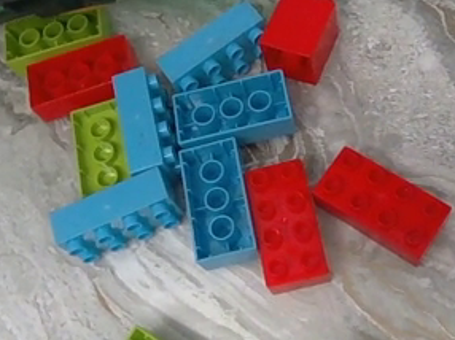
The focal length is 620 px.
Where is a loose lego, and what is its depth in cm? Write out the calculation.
Pixel: (223, 150)
Opposite edges: (208, 144), (227, 264)
Apparent size = √((227 − 208)² + (264 − 144)²) = 121 px
Physical size ≈ 6.7 cm
Distance = focal length × physical size ÷ apparent size = 620 × 6.7 ÷ 121 = 34.3 cm
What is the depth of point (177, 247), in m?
0.341
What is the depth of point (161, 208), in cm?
32.1
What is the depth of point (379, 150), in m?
0.344
